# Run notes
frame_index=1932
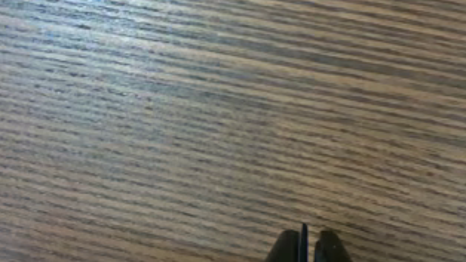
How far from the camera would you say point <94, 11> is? From the viewpoint of this photo, point <94, 11> is 0.114 metres away.
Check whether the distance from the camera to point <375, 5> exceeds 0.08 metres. yep
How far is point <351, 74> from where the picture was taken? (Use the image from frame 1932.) The z-distance from the camera to point <351, 74> is 0.101 metres.
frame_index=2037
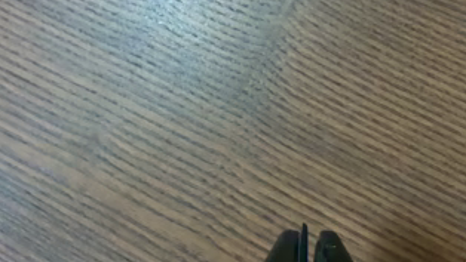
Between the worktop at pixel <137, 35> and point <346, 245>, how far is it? The segment joining point <346, 245> and the worktop at pixel <137, 35> has a length of 0.087 metres.
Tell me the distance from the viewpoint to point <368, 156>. From the viewpoint of this photo, point <368, 156> is 0.130 metres away.
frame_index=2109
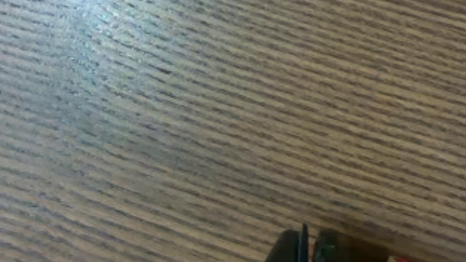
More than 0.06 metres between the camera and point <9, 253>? yep
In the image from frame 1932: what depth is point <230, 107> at Measured from the camera, point <230, 107> is 0.109 metres away.
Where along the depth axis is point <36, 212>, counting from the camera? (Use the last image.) The z-distance from the camera to point <36, 212> is 0.124 metres.
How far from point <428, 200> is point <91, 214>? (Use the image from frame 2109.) The Euclidean distance from point <91, 214> to point <428, 200> measures 0.078 metres.
